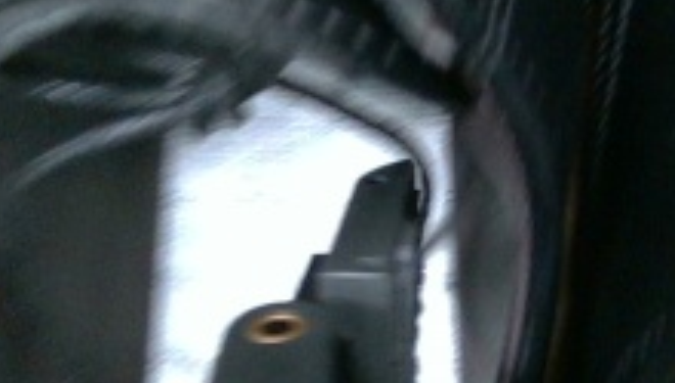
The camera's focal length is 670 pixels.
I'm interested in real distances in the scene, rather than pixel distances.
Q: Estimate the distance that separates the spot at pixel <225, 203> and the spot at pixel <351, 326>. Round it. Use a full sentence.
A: The Euclidean distance from the spot at pixel <225, 203> to the spot at pixel <351, 326> measures 9 cm.
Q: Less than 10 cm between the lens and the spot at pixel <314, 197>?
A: No
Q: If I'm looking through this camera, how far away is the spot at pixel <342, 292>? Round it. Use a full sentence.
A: In this image, the depth of the spot at pixel <342, 292> is roughly 8 cm.
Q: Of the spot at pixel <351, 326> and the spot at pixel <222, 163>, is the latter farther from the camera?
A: Yes
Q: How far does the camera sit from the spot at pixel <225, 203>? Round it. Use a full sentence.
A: The distance from the camera to the spot at pixel <225, 203> is 16 cm.
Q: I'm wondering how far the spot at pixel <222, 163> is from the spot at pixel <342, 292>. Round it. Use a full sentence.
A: The direct distance between the spot at pixel <342, 292> and the spot at pixel <222, 163> works out to 9 cm.
